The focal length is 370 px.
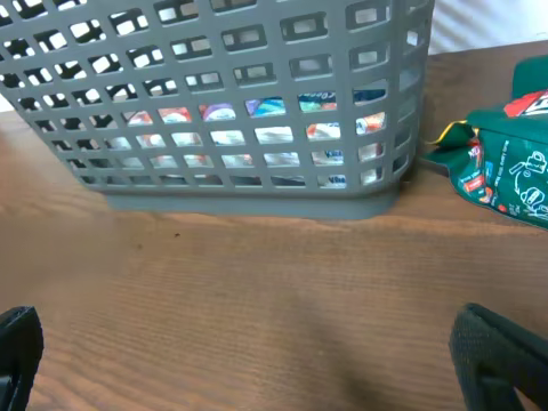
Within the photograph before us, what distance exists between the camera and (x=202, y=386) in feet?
0.79

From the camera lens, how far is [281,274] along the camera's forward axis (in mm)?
296

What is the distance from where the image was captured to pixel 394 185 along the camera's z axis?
0.31 meters

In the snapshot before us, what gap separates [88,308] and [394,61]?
12.11 inches

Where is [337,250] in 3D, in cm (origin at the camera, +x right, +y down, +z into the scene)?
(5.0, 3.6, 30.2)

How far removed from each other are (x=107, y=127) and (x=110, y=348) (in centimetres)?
18.3

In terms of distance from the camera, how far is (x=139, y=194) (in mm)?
383

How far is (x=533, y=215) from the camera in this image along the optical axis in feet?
0.87

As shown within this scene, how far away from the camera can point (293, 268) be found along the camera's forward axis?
0.30 metres

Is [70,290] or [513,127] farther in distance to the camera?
[70,290]

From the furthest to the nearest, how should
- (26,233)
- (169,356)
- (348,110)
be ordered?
(26,233) > (169,356) > (348,110)

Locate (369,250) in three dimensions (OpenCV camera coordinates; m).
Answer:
(0.074, 0.035, 0.294)

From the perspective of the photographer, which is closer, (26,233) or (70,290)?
(70,290)

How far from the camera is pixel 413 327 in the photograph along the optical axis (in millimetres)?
239

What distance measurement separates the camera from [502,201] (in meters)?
0.28

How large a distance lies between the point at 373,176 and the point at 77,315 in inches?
10.87

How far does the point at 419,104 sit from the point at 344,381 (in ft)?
0.62

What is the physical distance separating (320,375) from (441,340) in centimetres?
15.9

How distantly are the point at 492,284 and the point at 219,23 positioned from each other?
9.33 inches

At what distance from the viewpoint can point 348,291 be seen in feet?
0.89

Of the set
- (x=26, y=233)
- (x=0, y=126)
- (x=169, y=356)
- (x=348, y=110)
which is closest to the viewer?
(x=348, y=110)

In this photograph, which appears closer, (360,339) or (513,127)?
(360,339)

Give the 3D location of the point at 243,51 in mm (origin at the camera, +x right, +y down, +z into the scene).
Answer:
(-19, -92, 221)
